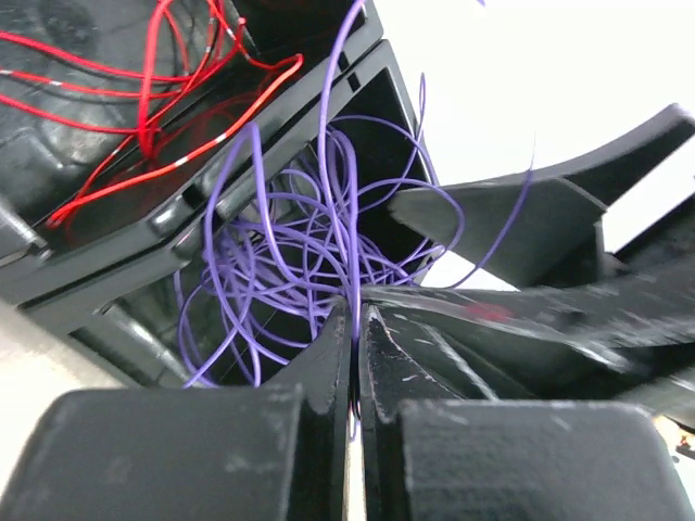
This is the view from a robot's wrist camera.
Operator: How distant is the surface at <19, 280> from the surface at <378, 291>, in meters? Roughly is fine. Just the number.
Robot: 0.11
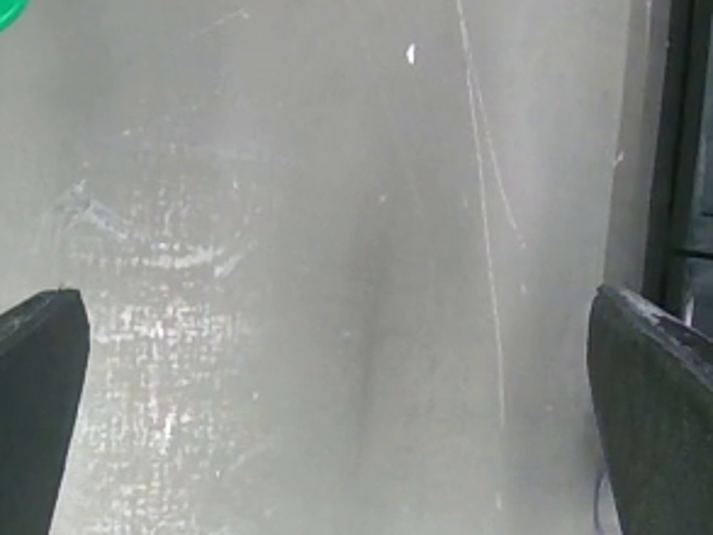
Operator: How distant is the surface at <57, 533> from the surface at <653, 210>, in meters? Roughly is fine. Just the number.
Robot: 0.27
